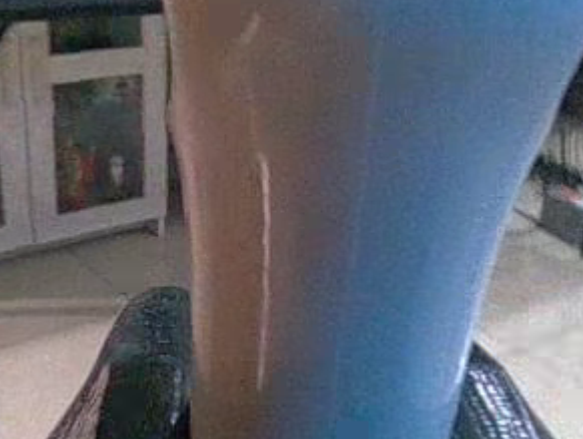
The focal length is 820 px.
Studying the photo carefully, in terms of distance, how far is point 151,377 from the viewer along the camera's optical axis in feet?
0.217

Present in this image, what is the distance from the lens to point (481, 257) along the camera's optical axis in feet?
0.191

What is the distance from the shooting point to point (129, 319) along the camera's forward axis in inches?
3.02

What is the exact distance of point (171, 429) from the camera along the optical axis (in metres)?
0.063

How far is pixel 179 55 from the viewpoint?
0.202 feet

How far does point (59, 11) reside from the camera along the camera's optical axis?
0.953 meters

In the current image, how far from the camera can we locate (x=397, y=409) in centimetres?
5.7

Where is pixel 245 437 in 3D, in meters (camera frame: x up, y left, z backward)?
(-0.016, 0.003, -0.059)

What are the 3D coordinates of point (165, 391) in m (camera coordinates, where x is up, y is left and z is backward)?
(-0.014, 0.010, -0.065)

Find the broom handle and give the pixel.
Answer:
(367, 179)

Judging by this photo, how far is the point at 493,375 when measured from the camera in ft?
0.238
